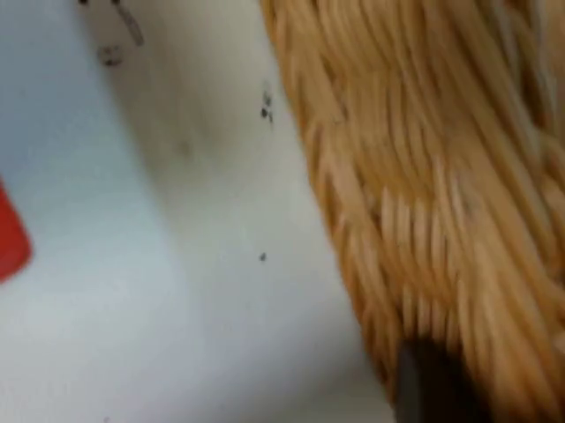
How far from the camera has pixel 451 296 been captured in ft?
0.329

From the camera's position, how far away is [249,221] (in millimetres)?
124

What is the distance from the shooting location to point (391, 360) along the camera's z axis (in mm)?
121

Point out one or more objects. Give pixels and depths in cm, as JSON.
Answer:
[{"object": "red cube", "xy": [11, 242], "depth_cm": 9.7}]

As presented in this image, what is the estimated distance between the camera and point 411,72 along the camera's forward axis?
0.319ft

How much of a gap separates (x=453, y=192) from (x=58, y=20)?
79mm

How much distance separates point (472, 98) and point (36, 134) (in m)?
0.077

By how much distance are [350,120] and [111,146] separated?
0.048 metres

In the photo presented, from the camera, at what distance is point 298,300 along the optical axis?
13.2 centimetres

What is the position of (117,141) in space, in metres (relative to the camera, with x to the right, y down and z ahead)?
(-0.033, -0.016, 0.106)

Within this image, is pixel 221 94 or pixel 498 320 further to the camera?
pixel 221 94

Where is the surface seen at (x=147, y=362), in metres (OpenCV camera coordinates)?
(-0.028, 0.028, 0.110)

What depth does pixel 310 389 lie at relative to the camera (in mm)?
137

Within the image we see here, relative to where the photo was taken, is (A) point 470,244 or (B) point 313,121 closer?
(A) point 470,244

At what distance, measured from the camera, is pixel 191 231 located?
0.380 feet

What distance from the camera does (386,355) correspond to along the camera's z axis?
0.122 meters

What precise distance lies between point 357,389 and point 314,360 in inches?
0.49
